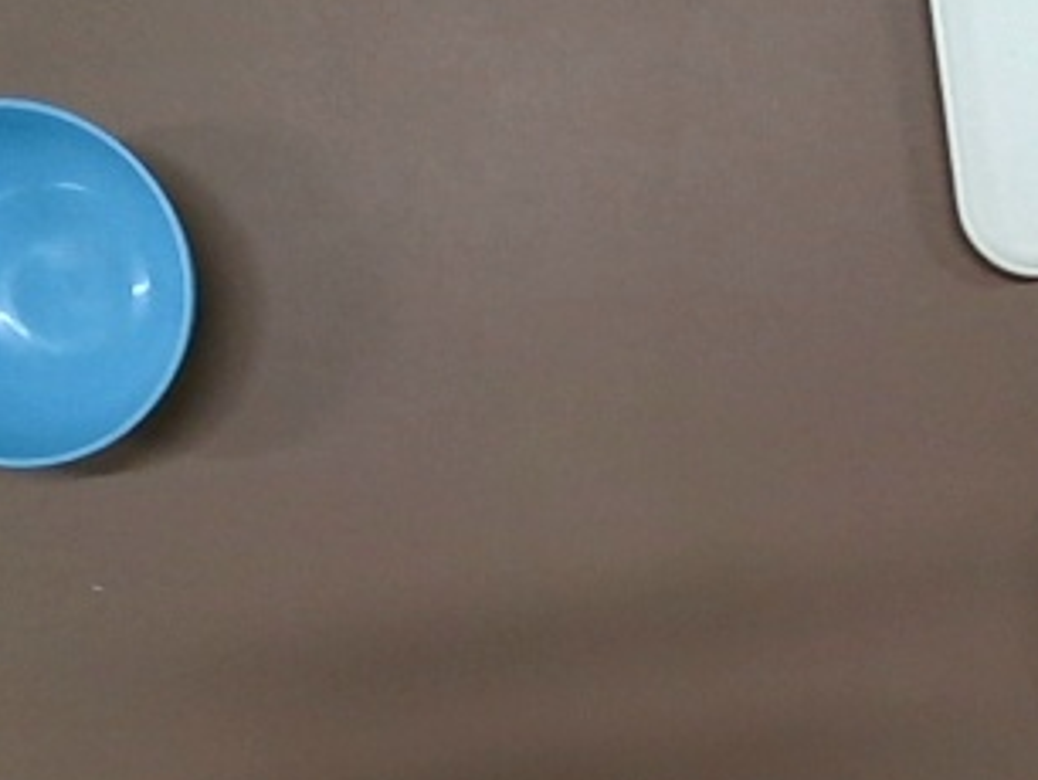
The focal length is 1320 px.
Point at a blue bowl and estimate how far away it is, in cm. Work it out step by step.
Pixel: (15, 286)
Edges: (11, 100), (11, 466)
Span in the image = 466 − 100 = 366 px
Actual span ≈ 13.7 cm
Distance from the camera = focal length × actual span ÷ span in the image = 1320 × 13.7 ÷ 366 = 49.4 cm
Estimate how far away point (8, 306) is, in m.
0.528
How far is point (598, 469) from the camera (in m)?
0.549
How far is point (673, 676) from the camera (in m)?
0.562
